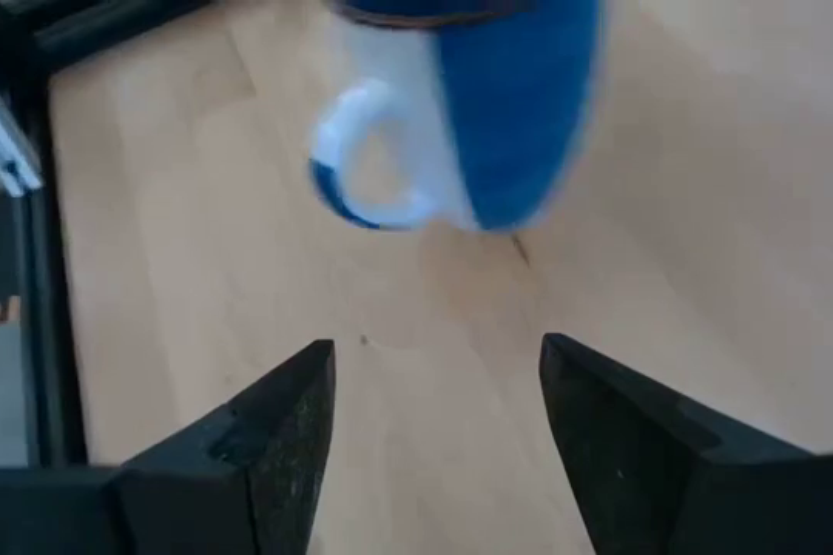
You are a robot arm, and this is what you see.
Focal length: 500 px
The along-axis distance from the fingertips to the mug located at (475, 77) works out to 63 mm.
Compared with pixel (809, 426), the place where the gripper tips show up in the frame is higher.
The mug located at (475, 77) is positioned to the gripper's right.
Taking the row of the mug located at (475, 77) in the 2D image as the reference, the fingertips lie below it.
